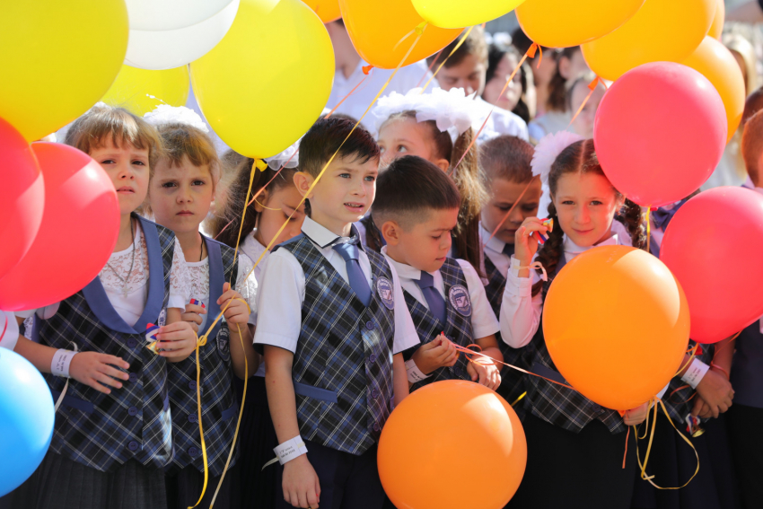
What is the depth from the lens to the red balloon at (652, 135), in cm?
424.6
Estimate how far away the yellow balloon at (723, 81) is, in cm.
458.0
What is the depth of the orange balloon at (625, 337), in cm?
421.3
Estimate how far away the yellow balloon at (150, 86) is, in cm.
460.1
